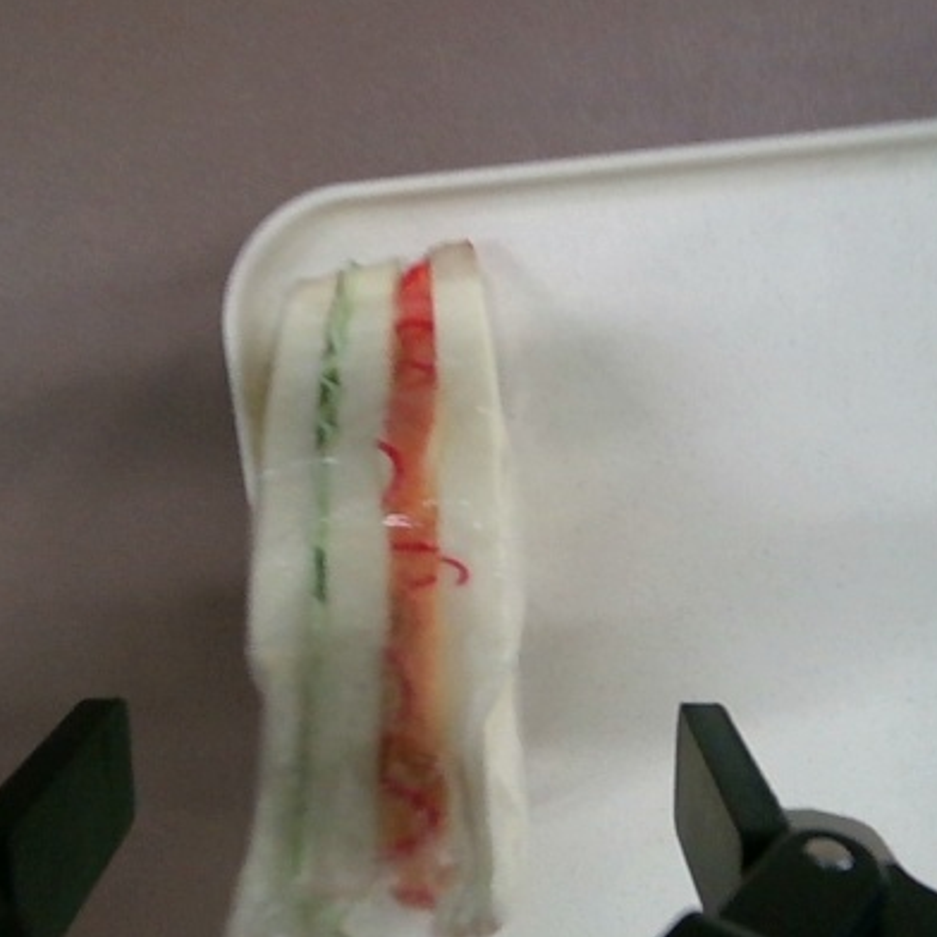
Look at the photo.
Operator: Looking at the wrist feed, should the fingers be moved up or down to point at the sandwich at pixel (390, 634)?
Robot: Head up to aim at the sandwich at pixel (390, 634).
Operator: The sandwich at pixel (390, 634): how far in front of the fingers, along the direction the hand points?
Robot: About 0.7 cm, forward only.
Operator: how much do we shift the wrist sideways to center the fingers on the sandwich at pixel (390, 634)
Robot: It comes to 0.4 cm to the left.
